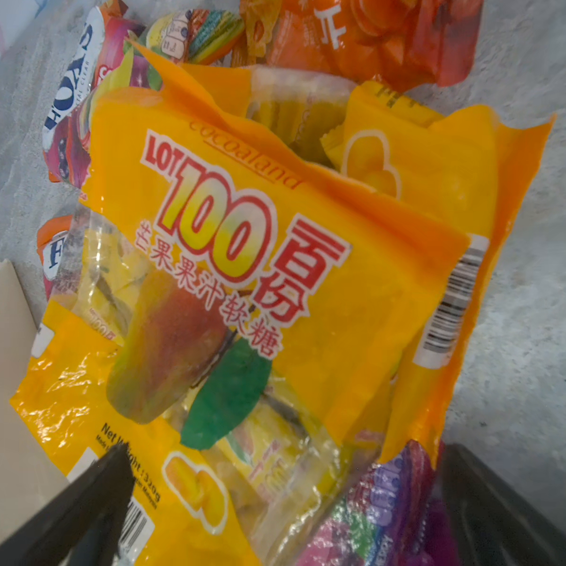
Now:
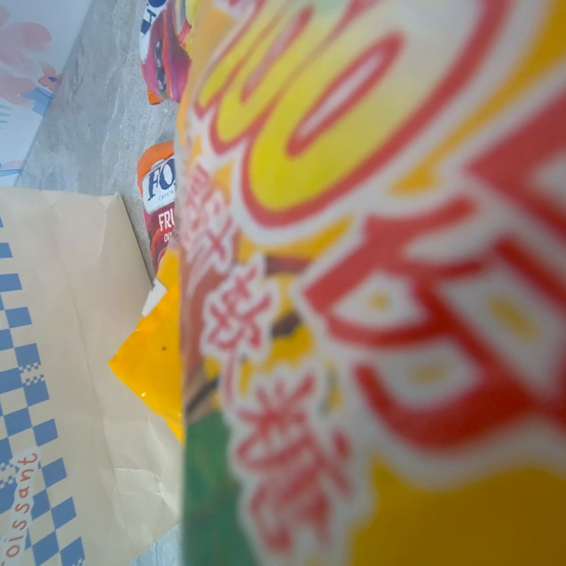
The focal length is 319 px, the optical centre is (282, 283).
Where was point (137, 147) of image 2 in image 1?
[34, 216]
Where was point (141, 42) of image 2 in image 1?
[45, 134]
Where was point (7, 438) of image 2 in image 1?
out of view
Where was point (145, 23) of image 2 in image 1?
[49, 120]
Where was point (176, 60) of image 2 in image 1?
[78, 157]
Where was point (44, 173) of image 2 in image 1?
out of view
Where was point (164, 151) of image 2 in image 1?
[67, 223]
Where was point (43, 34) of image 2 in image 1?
out of view
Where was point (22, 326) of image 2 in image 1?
out of view
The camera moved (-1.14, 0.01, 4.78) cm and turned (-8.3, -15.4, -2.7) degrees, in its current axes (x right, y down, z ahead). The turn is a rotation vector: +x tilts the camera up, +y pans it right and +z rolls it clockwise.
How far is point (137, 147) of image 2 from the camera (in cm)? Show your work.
In image 1: (34, 216)
Lens distortion: small, but non-square pixels can throw off triangulation
Estimated depth ≈ 28.9 cm
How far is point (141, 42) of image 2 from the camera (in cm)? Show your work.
In image 1: (45, 134)
Lens distortion: small, but non-square pixels can throw off triangulation
Estimated depth ≈ 19.6 cm
